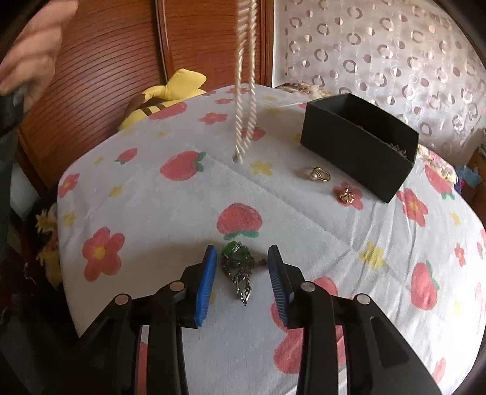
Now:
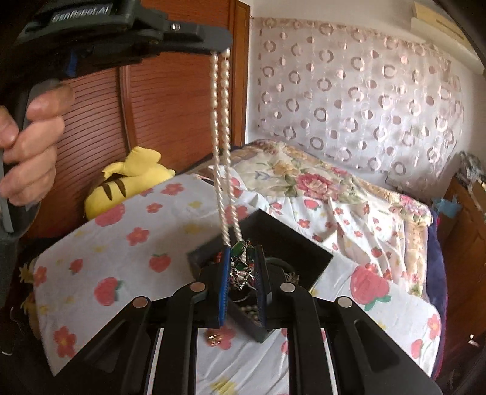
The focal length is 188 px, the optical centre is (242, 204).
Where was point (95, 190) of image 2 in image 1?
[133, 113]
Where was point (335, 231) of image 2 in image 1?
hidden
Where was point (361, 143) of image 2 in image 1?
[390, 98]
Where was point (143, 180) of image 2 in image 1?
hidden
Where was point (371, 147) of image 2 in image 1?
[400, 103]
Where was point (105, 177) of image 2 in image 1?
[145, 99]
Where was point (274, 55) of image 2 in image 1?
[301, 7]
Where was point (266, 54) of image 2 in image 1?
[293, 6]
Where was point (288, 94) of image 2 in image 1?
[316, 45]
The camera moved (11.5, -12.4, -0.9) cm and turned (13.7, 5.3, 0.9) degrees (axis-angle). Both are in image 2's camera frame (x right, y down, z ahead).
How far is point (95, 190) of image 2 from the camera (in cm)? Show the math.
In image 1: (133, 113)
Lens distortion: too large to triangulate
Estimated depth ~ 51.2 cm
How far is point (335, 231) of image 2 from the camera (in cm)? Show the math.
In image 1: hidden, so can't triangulate
Estimated depth ~ 65.2 cm
